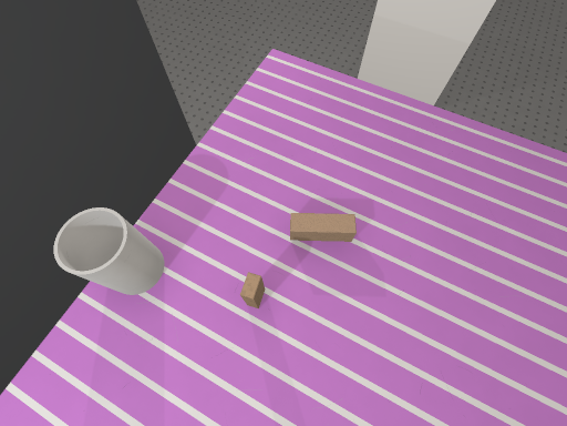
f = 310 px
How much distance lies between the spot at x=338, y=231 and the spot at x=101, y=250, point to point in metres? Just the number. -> 0.257
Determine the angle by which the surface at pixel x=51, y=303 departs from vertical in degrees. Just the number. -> 0
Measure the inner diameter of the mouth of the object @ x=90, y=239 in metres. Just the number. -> 0.056
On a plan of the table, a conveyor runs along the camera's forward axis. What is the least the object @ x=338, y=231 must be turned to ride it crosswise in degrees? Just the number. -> 2
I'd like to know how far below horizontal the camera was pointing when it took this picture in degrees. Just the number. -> 65
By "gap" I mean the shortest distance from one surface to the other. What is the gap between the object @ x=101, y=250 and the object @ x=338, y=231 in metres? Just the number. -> 0.149
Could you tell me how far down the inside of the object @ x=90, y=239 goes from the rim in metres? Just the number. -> 0.087
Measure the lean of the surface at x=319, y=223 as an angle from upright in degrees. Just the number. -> 90
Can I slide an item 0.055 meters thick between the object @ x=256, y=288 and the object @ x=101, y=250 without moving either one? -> yes
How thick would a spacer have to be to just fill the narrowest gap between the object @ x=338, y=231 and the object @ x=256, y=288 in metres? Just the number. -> 0.065
